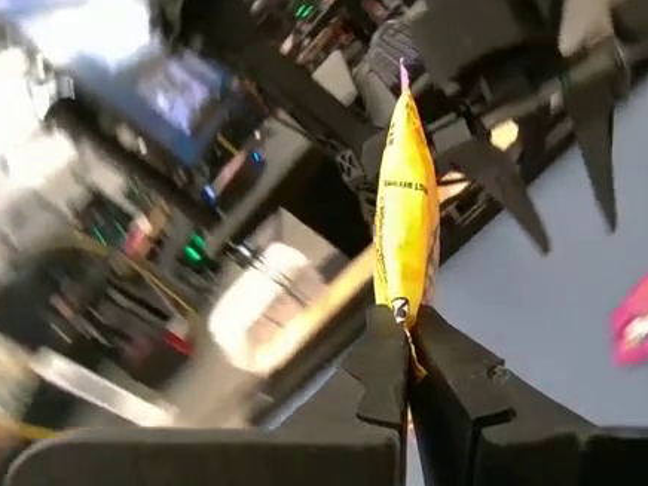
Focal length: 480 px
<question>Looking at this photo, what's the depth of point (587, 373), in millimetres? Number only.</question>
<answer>338</answer>
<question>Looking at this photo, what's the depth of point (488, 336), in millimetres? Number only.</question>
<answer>440</answer>
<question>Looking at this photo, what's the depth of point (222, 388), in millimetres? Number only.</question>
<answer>3229</answer>
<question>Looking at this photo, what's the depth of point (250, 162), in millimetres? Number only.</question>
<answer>1043</answer>
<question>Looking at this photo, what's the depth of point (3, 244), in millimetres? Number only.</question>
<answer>3965</answer>
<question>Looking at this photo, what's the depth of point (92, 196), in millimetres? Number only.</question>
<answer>4146</answer>
